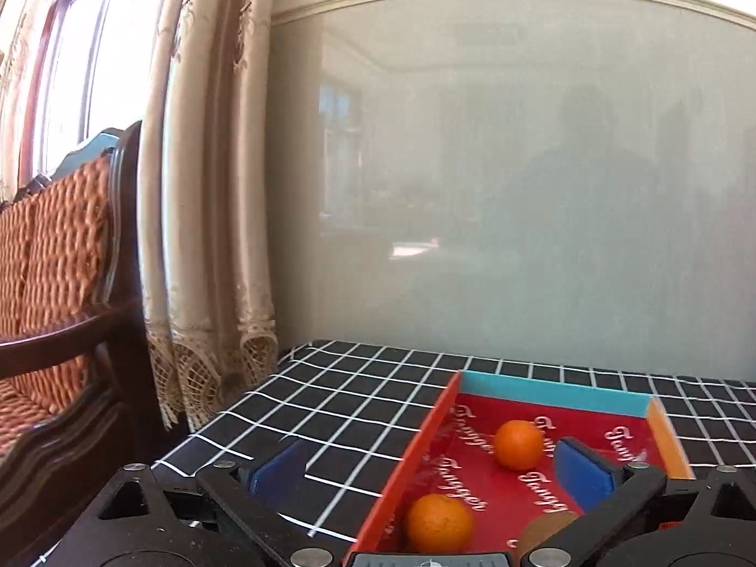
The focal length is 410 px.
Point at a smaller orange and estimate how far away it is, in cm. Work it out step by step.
Pixel: (518, 443)
Edge pixels: (518, 419), (518, 472)
Size in pixels = 472 - 419 = 53 px
Physical size ≈ 4.0 cm
Depth = focal length * physical size / size in pixels = 410 * 4.0 / 53 = 30.9 cm
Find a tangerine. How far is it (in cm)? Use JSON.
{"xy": [439, 522], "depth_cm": 20.2}
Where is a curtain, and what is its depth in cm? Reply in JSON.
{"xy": [214, 212], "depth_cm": 50.8}
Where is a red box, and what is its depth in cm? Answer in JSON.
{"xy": [556, 394], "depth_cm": 32.0}
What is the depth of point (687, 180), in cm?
42.9
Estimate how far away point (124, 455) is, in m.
0.538
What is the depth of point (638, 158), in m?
0.441
